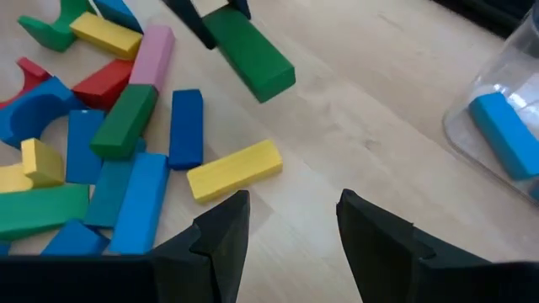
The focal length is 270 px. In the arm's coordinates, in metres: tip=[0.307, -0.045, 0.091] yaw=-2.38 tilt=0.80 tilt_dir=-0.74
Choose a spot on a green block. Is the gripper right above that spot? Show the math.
Green block: pixel (264, 70)
Spot straight below the gripper: (295, 236)
Gap right in the image ≈ -0.015 m
Gap up in the image ≈ 0.071 m
Image right, in the arm's axes = (cos(yaw), sin(yaw)) = (cos(-2.38), sin(-2.38)) = (-0.724, -0.690)
Image up, in the arm's axes = (-sin(yaw), cos(yaw)) = (0.690, -0.724)
Move = gap right × image right + gap up × image up = -0.015 × (-0.724, -0.690) + 0.071 × (0.690, -0.724) = (0.060, -0.041) m
Target = tip + move = (0.307, -0.045) + (0.060, -0.041) = (0.367, -0.086) m
Length of the move = √(0.060² + (-0.041)²) = 0.073 m
Lined up (within 0.02 m)? 0.073 ≥ 0.02, so no
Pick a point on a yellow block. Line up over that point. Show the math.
Yellow block: pixel (227, 173)
Spot straight below the gripper: (295, 236)
Gap right in the image ≈ -0.051 m
Gap up in the image ≈ 0.044 m
Image right, in the arm's axes = (cos(yaw), sin(yaw)) = (cos(-2.38), sin(-2.38)) = (-0.724, -0.690)
Image up, in the arm's axes = (-sin(yaw), cos(yaw)) = (0.690, -0.724)
Move = gap right × image right + gap up × image up = -0.051 × (-0.724, -0.690) + 0.044 × (0.690, -0.724) = (0.067, 0.003) m
Target = tip + move = (0.307, -0.045) + (0.067, 0.003) = (0.374, -0.042) m
Length of the move = √(0.067² + 0.003²) = 0.067 m
Lined up already (within 0.02 m)? 0.067 ≥ 0.02, so no
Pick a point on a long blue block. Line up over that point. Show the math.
Long blue block: pixel (508, 135)
Spot straight below the gripper: (295, 236)
Gap right in the image ≈ 0.172 m
Gap up in the image ≈ 0.076 m
Image right, in the arm's axes = (cos(yaw), sin(yaw)) = (cos(-2.38), sin(-2.38)) = (-0.724, -0.690)
Image up, in the arm's axes = (-sin(yaw), cos(yaw)) = (0.690, -0.724)
Move = gap right × image right + gap up × image up = 0.172 × (-0.724, -0.690) + 0.076 × (0.690, -0.724) = (-0.072, -0.174) m
Target = tip + move = (0.307, -0.045) + (-0.072, -0.174) = (0.235, -0.219) m
Length of the move = √((-0.072)² + (-0.174)²) = 0.188 m
Lined up already (within 0.02 m)? 0.188 ≥ 0.02, so no
